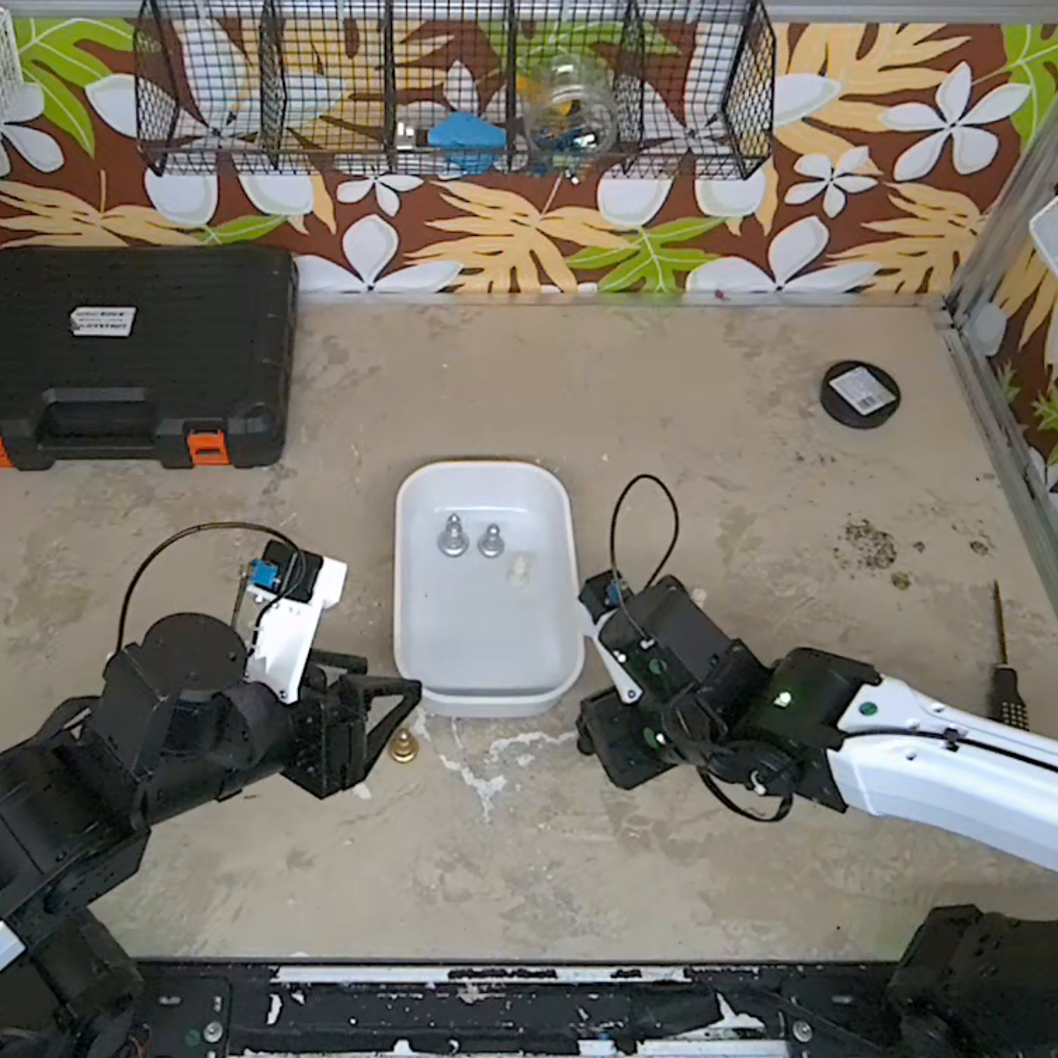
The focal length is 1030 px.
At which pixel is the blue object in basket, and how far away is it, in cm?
(472, 142), 95.7 cm
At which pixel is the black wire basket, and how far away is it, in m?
(396, 58), 0.987 m
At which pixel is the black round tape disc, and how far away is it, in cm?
(857, 392), 112.6 cm
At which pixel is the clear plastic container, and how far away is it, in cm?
(571, 111), 99.9 cm
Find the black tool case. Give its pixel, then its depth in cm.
(35, 356), 110.7 cm
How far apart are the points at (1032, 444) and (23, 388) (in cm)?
110.2
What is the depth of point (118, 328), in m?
1.11
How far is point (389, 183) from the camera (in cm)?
114.8
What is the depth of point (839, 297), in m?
1.28
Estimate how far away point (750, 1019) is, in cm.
76.9
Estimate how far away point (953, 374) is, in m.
1.20
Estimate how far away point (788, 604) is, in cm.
98.7
